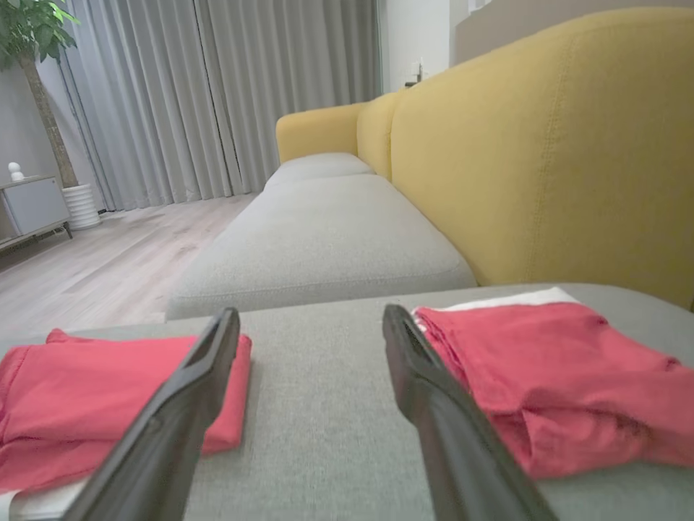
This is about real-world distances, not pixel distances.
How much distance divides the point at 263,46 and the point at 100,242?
2.23m

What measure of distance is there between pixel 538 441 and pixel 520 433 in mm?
18

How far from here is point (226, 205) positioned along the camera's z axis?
311.0 centimetres

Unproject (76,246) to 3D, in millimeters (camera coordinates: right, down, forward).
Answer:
(-1941, -110, 2356)

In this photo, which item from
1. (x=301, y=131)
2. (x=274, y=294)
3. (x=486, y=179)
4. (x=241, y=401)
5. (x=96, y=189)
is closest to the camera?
(x=241, y=401)

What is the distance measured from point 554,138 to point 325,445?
1.656 feet

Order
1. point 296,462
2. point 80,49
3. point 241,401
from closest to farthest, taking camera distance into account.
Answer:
1. point 296,462
2. point 241,401
3. point 80,49

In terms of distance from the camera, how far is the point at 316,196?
1.14 metres

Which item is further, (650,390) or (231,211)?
(231,211)

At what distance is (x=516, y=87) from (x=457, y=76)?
0.34 metres

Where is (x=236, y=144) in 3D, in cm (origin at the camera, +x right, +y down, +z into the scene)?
(-108.5, -114.0, 349.3)

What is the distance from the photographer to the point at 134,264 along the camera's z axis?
1.84 m

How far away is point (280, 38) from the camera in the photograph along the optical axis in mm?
3244

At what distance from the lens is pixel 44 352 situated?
265 millimetres

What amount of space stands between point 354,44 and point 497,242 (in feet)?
10.77

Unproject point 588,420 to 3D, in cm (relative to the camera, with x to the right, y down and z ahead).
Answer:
(13.4, 8.9, 20.4)

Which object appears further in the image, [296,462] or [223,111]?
[223,111]

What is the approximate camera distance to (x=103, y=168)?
343.1 centimetres

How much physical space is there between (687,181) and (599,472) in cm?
50.9

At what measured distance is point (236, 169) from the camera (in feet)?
11.71

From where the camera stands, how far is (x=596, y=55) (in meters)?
0.49

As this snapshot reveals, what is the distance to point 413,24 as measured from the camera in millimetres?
2191

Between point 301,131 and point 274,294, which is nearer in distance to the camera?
point 274,294
